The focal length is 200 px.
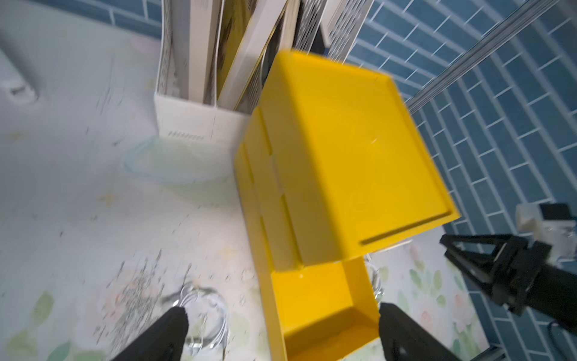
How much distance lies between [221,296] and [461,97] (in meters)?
0.852

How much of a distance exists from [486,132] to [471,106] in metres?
0.088

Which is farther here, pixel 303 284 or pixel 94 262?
pixel 303 284

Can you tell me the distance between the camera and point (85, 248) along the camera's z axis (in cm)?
26.5

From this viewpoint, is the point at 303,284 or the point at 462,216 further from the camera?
the point at 462,216

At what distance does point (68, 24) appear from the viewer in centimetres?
35.9

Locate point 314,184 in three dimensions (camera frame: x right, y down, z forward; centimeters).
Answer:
(3.0, -0.7, 18.1)

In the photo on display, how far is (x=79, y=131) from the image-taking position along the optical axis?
30.8 centimetres

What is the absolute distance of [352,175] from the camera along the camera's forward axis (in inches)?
7.41

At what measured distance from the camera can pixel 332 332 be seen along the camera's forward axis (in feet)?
1.180

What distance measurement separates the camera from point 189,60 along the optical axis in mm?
258

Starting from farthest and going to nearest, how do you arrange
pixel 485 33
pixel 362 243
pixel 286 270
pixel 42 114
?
pixel 485 33 > pixel 42 114 > pixel 286 270 > pixel 362 243

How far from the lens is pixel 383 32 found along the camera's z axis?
0.512 metres

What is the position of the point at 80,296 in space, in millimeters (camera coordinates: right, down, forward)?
(-249, 118, 248)

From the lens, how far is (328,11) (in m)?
0.439

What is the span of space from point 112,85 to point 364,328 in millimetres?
598

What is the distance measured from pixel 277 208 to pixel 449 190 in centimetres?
68.8

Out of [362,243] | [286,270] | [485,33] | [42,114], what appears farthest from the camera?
[485,33]

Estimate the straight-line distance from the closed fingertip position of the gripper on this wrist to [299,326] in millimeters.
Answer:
295

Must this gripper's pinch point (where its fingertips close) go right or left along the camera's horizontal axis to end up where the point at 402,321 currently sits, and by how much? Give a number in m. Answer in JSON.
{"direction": "right", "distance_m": 0.047}

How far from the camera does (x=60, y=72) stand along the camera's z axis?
325mm

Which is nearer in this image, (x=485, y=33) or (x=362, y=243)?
(x=362, y=243)

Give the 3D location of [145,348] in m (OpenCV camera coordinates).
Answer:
(-0.046, 0.049, 0.068)

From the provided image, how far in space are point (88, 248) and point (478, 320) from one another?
937 millimetres

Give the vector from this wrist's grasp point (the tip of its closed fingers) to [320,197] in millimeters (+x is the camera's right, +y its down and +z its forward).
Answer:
(33, -47, 82)

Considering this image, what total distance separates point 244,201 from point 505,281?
1.210 feet

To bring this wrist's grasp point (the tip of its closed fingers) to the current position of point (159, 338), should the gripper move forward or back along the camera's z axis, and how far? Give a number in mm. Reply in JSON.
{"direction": "back", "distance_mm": 22}
